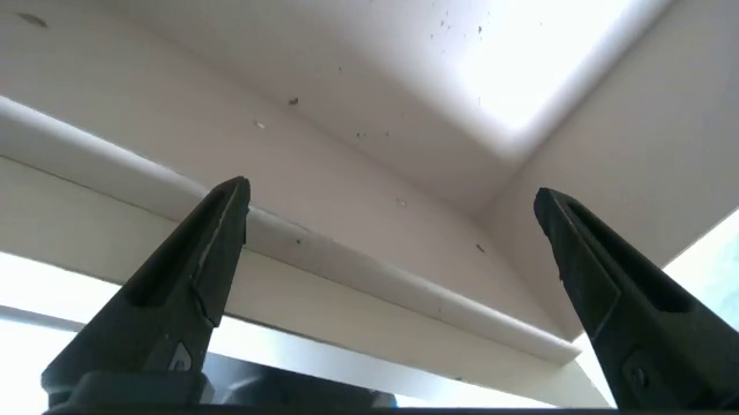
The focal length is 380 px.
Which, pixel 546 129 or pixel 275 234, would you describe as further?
pixel 546 129

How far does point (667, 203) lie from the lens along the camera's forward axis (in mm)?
201

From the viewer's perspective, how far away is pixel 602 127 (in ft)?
0.839

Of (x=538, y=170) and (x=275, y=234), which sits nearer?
(x=275, y=234)

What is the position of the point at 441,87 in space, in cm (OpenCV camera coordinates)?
(5.1, -8.2, 26.2)

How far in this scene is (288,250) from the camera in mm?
148

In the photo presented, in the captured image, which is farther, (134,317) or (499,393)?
(499,393)

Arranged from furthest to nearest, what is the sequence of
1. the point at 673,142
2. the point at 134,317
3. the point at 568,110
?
the point at 568,110, the point at 673,142, the point at 134,317

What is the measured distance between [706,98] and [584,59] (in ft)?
0.285

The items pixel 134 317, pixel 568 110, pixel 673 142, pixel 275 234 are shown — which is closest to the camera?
pixel 134 317

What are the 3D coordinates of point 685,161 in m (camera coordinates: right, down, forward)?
(0.170, -0.023, 0.201)

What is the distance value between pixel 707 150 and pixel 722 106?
0.025 meters

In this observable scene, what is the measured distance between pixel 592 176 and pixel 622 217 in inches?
1.51

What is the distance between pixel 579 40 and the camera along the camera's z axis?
0.267 meters

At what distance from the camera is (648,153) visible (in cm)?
22.1

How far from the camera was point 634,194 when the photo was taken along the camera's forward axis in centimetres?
21.9

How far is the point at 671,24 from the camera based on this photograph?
0.240 m

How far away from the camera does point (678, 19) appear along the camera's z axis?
0.779 feet

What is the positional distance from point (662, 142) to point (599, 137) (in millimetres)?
41

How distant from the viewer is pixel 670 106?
221 mm

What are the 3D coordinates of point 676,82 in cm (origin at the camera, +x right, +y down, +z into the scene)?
(18.3, -7.3, 22.4)

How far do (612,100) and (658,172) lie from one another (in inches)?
2.75

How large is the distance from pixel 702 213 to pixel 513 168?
0.135m
